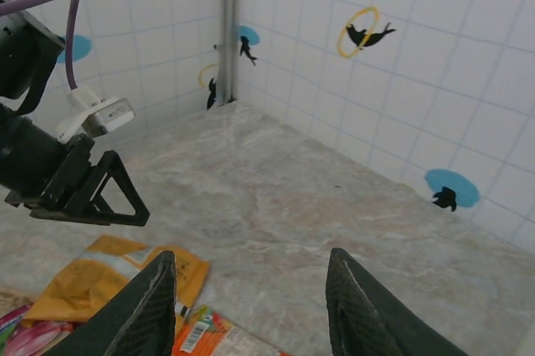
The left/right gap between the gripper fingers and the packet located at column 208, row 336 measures 4.4 centimetres to the left.
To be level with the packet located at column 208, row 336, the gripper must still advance 18.1 centimetres.
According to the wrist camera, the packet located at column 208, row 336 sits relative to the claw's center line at 28.9 centimetres down.
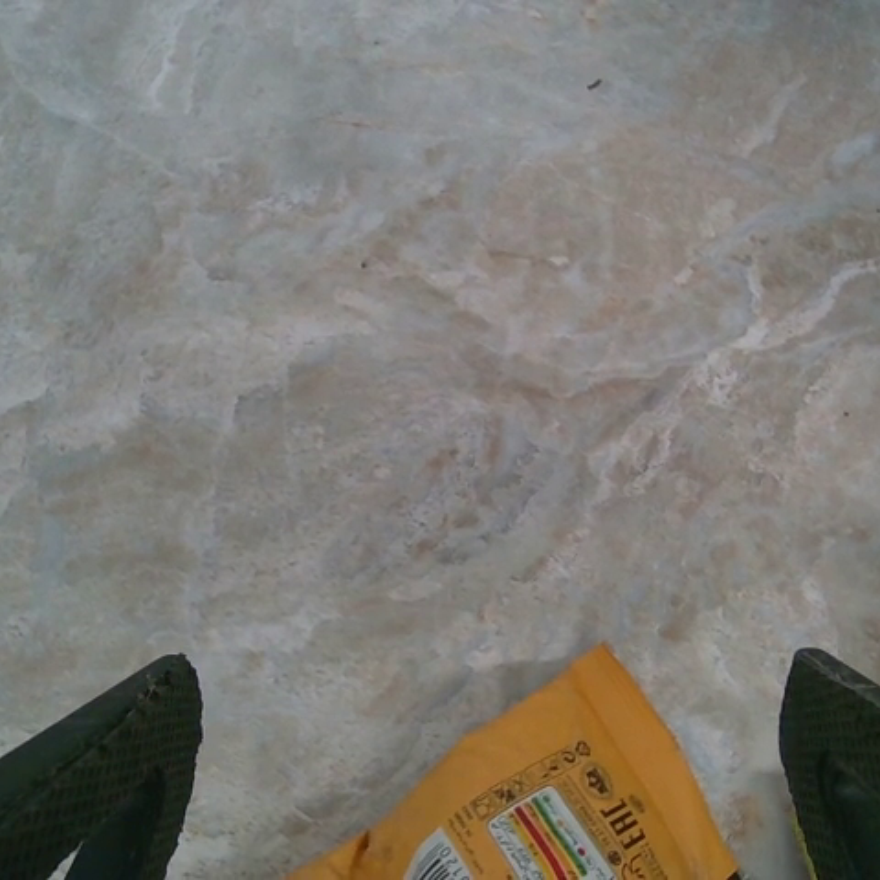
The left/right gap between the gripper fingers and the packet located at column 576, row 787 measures 2.4 centimetres to the right.
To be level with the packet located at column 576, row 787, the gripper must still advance 5.9 centimetres.
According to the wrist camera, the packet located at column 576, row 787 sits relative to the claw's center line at 9.8 centimetres down.
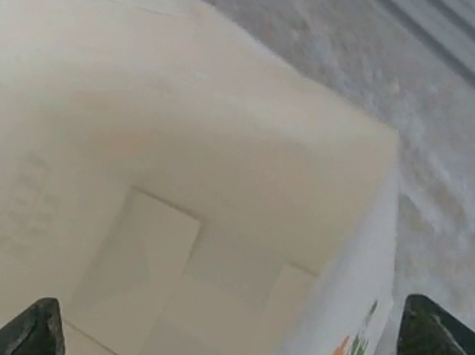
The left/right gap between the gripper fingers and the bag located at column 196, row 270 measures 2.2 centimetres to the left.
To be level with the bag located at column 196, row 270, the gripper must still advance 24.2 centimetres.
